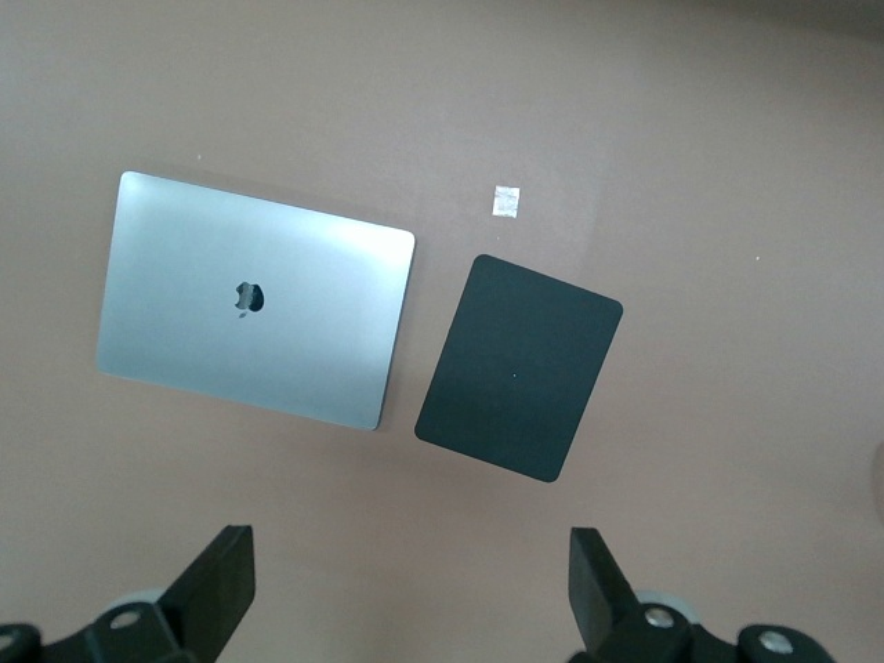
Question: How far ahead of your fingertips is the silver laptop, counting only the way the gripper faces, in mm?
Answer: About 382 mm.

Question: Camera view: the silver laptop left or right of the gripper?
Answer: Easy: left.

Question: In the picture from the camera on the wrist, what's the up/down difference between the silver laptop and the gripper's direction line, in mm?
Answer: Jog 66 mm up.

